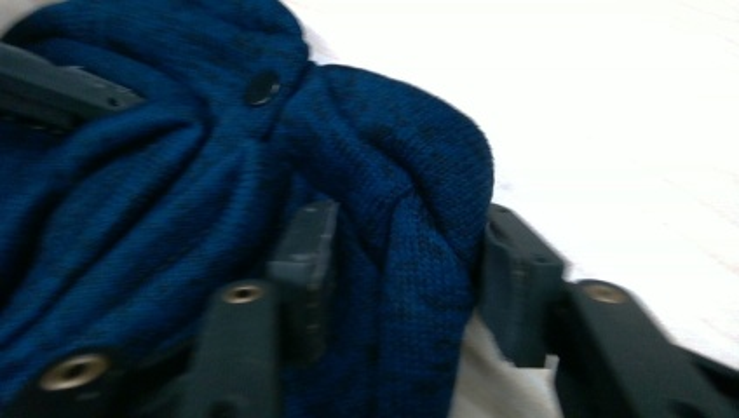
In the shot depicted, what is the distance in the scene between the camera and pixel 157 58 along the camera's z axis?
11.9cm

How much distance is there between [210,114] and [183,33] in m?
0.03

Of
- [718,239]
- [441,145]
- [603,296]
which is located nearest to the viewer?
[603,296]

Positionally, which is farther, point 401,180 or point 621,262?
point 621,262

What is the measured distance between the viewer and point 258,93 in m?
0.11

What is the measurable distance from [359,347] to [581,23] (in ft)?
0.44

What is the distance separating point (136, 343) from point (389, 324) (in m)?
0.06

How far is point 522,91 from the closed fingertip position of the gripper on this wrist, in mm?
67

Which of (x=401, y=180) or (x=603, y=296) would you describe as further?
(x=401, y=180)

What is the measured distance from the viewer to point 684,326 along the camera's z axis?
0.10 meters

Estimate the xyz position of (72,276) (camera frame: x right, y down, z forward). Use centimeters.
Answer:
(-7.4, 1.6, 9.4)

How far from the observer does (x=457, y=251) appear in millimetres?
83

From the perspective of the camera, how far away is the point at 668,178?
4.53 inches

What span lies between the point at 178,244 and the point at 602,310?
0.300 feet

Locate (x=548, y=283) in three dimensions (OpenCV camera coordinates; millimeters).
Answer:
(33, 13, 68)

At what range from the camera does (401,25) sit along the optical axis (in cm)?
14.2

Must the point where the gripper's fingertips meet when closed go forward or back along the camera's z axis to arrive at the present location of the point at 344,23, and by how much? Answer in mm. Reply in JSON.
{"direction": "forward", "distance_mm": 33}

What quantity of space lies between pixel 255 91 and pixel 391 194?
5.3 cm

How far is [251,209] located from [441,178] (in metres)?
0.05

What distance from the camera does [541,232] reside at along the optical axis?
11.5 centimetres

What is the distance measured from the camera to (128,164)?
101 millimetres

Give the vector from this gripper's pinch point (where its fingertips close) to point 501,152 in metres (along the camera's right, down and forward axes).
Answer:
(0.035, -0.027, 0.011)

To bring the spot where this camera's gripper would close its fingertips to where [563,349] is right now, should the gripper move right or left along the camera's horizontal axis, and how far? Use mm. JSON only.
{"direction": "right", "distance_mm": 25}

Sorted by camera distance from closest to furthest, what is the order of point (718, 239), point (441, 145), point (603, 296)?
1. point (603, 296)
2. point (441, 145)
3. point (718, 239)

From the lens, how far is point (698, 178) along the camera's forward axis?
4.48 inches

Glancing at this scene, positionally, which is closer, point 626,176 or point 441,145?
point 441,145

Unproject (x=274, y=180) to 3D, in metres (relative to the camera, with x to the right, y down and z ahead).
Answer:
(-0.025, -0.008, 0.101)
